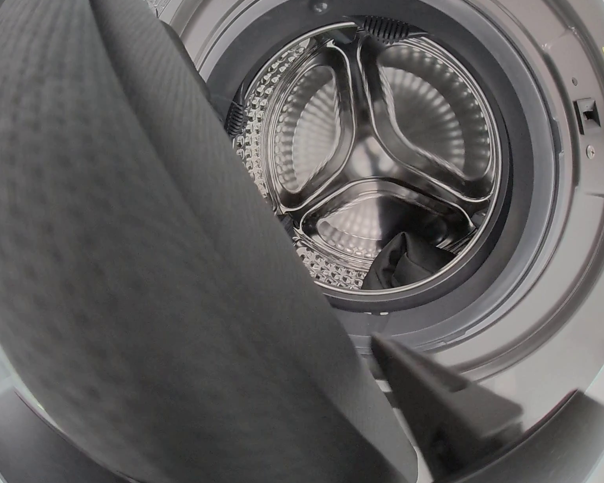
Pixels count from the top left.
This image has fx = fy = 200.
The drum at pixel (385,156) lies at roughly 14 in from the camera.
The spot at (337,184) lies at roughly 17 in from the camera.
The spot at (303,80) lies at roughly 14 in from the camera.
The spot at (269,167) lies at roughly 19 in from the camera.
